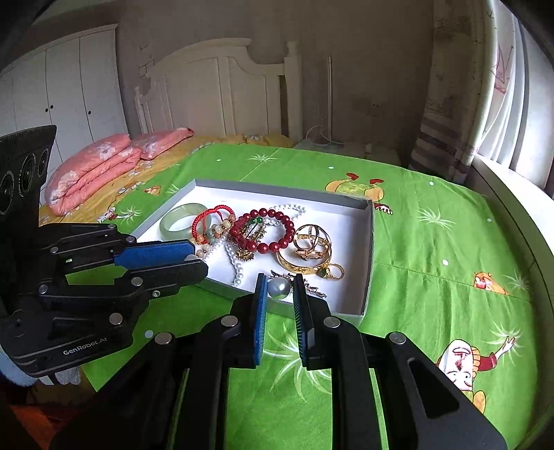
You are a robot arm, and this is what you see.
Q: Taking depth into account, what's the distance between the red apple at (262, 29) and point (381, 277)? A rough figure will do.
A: I'd need a view that shows the red apple, and this one doesn't.
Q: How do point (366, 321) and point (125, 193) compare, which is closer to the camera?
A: point (366, 321)
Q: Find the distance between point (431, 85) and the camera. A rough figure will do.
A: approximately 20 inches
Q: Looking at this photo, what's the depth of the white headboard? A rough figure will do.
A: approximately 42 inches
